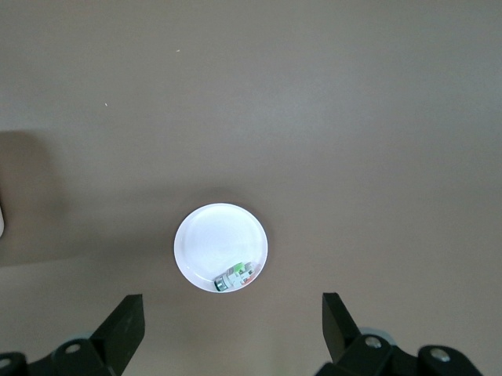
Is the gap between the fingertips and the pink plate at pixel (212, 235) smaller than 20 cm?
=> No.
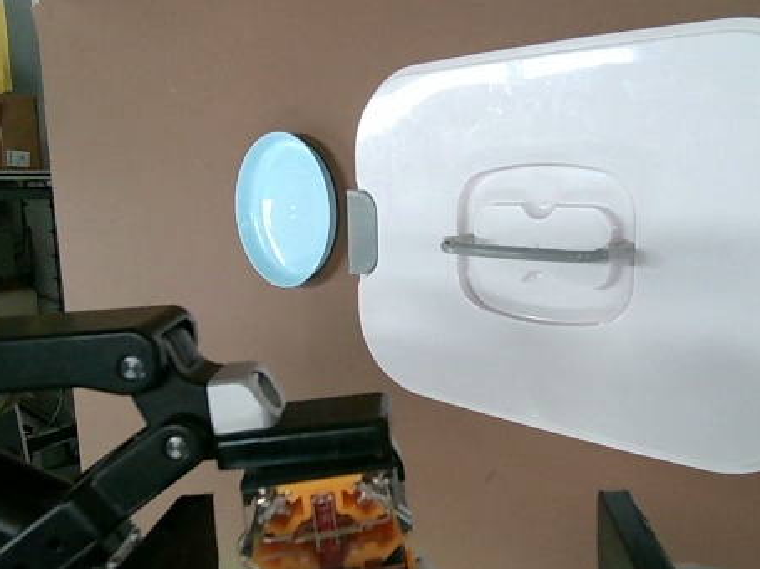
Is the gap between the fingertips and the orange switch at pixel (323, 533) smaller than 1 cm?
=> No.
